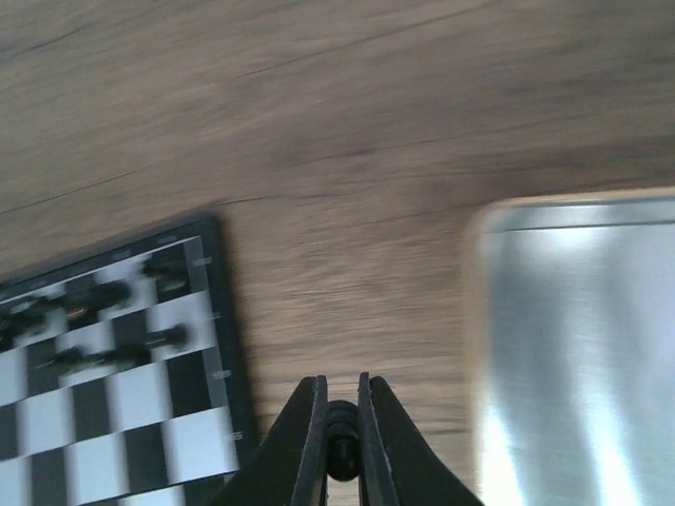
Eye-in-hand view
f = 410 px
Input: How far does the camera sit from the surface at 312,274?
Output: 9.2 inches
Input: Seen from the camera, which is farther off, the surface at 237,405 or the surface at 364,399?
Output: the surface at 237,405
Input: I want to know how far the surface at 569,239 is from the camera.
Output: 7.9 inches
